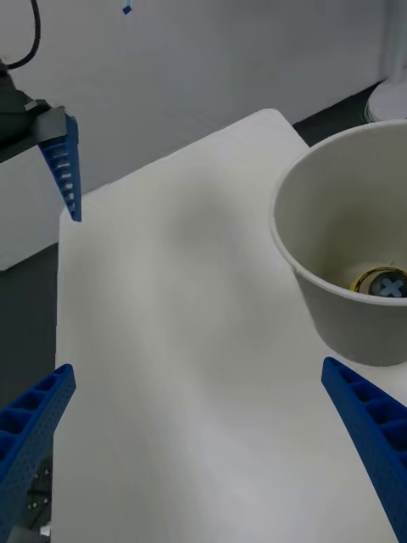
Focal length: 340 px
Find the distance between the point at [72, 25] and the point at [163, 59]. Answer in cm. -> approximately 37 centimetres
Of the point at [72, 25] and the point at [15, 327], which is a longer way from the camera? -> the point at [15, 327]
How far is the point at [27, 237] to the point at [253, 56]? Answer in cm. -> approximately 153 centimetres
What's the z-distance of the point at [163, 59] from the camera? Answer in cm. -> approximately 143 centimetres
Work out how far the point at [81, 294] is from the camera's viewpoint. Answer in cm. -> approximately 68 centimetres
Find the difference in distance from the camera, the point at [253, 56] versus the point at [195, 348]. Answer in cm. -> approximately 99 centimetres
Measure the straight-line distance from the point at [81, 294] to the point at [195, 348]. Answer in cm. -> approximately 29 centimetres
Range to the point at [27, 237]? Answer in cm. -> approximately 191 centimetres
